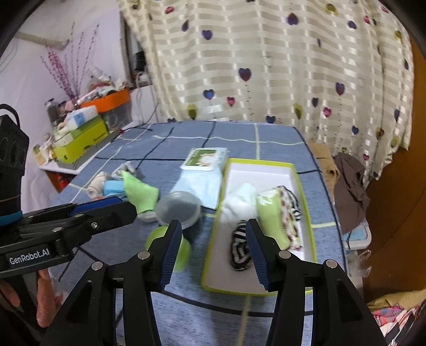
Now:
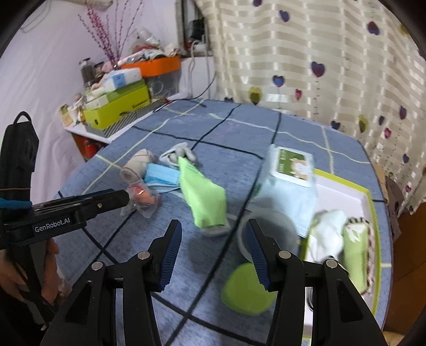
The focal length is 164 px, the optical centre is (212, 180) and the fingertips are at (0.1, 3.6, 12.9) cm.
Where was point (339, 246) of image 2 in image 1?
[249, 211]
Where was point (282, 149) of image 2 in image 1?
[197, 150]
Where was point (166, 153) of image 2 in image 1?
[115, 171]
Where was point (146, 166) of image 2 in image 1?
[104, 183]
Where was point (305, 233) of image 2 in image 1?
[215, 205]
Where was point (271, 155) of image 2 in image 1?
[188, 156]
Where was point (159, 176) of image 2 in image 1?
[113, 188]
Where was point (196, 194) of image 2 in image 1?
[135, 195]
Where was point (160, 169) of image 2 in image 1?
[113, 183]
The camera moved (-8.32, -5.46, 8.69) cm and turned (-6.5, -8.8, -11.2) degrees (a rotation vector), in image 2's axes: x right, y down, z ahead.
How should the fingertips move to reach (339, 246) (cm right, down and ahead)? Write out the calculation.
In image 1: (249, 211)
Lens distortion: too large to triangulate
Depth ≈ 16.0 cm
Right of the camera ≈ 17.2 cm
Down from the camera ≈ 8.9 cm
From the fingertips = (right, down, depth) - fingertips = (17.2, 8.9, 16.0) - (0.1, 3.6, 12.9) = (17.1, 5.3, 3.1) cm
Between the fingers? no
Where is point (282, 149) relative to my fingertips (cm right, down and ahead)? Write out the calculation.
In image 1: (197, 150)
Lens distortion: too large to triangulate
Depth ≈ 26.7 cm
Right of the camera ≈ 12.3 cm
Down from the camera ≈ -5.5 cm
From the fingertips = (right, down, depth) - fingertips = (12.3, -5.5, 26.7) - (0.1, 3.6, 12.9) = (12.2, -9.1, 13.8) cm
Between the fingers? no
